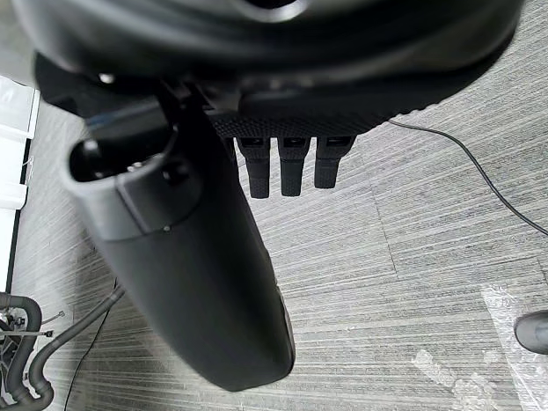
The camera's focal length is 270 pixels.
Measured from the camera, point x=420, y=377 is 52 cm away.
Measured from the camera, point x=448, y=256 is 53 cm away.
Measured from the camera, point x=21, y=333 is 88 cm away.
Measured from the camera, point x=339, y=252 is 66 cm away.
